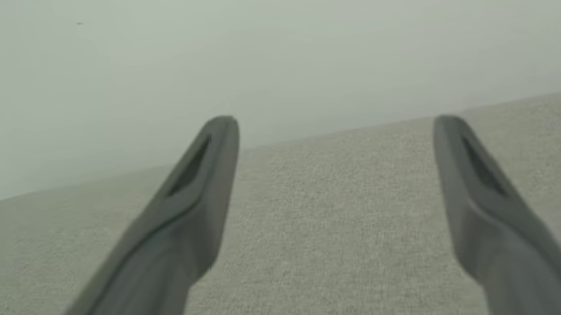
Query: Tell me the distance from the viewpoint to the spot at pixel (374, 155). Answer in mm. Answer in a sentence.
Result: The spot at pixel (374, 155) sits about 426 millimeters away.
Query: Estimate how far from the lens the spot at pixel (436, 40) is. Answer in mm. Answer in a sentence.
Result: I'd estimate 597 millimeters.
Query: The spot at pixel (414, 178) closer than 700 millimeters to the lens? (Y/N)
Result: Y
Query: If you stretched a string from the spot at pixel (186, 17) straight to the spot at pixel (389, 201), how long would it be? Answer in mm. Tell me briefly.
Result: Estimated: 439 millimeters.
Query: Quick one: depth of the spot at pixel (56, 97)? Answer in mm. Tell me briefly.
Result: About 814 millimeters from the camera.
